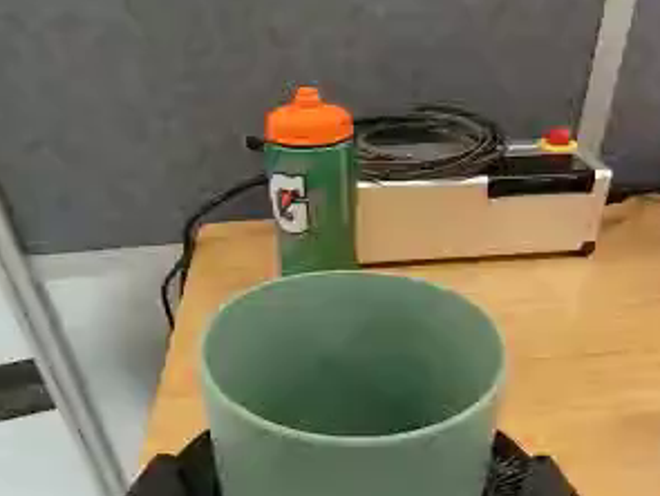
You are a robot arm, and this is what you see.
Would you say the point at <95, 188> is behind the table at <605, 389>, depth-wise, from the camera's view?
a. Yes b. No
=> a
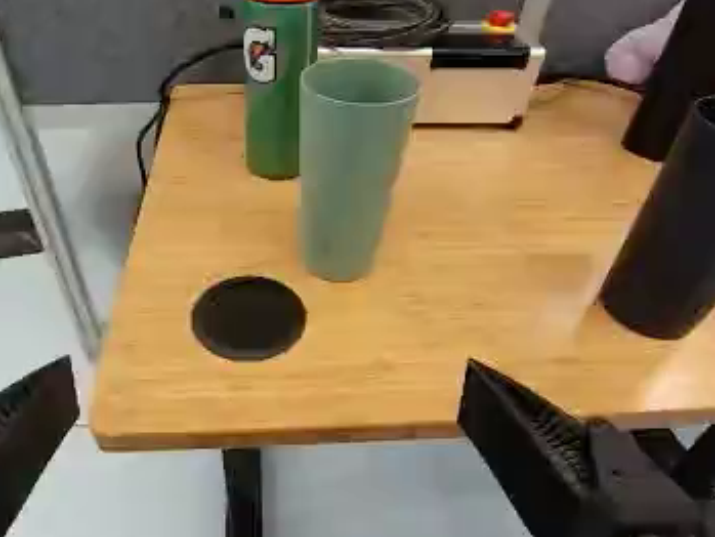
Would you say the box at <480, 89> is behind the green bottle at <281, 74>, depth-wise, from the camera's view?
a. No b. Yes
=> b
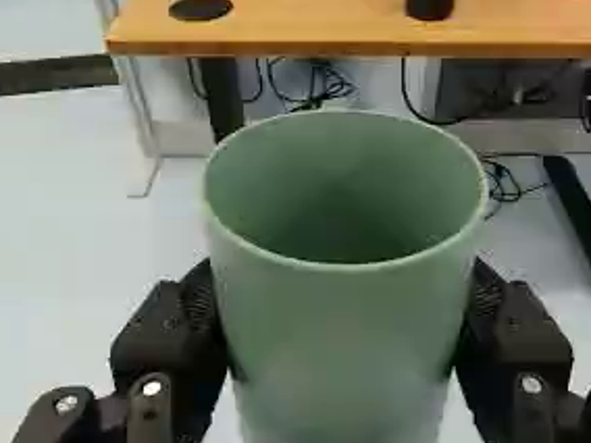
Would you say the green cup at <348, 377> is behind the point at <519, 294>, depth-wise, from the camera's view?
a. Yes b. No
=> b
